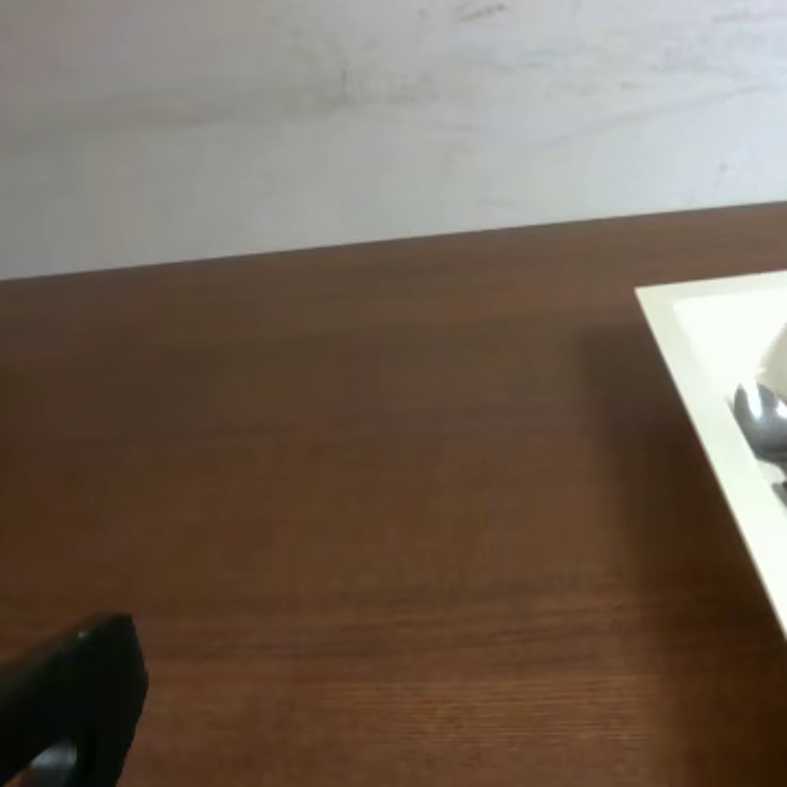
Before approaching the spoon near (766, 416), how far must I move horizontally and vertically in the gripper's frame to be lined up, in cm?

It's 13.7 cm to the right and 8.9 cm down.

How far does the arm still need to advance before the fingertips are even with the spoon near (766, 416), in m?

About 0.235 m along the axis.

